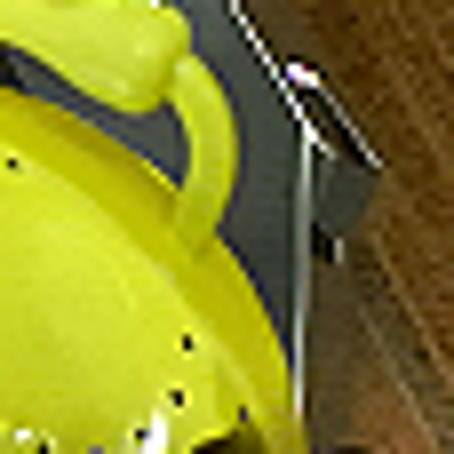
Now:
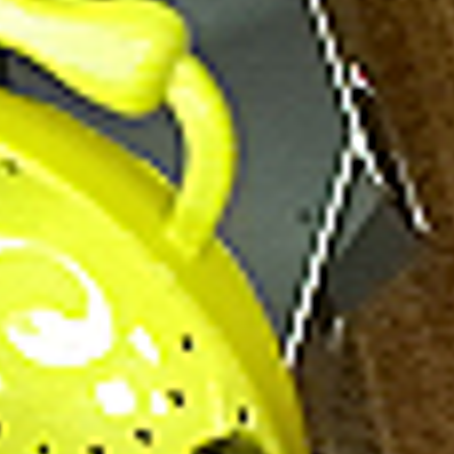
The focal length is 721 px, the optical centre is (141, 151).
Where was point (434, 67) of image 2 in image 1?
[370, 13]
